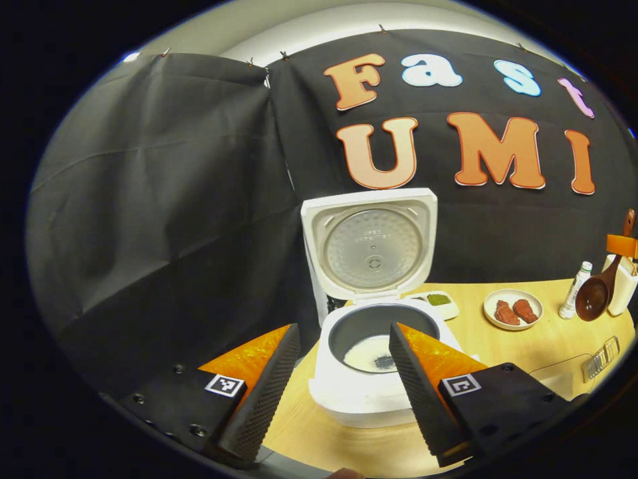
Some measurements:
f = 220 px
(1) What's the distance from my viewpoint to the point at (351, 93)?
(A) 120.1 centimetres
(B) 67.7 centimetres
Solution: (B) 67.7 centimetres
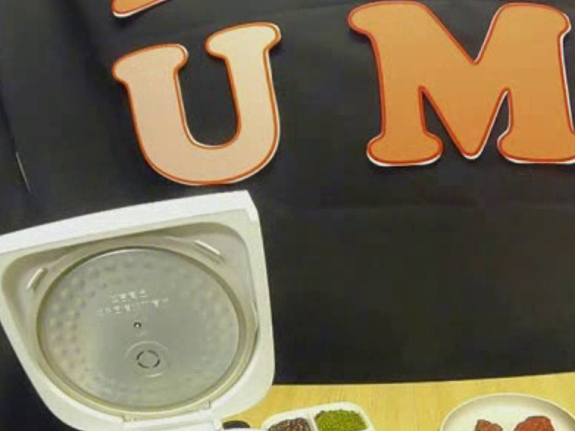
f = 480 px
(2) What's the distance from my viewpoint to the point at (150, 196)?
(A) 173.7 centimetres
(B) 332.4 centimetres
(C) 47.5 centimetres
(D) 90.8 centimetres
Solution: (D) 90.8 centimetres
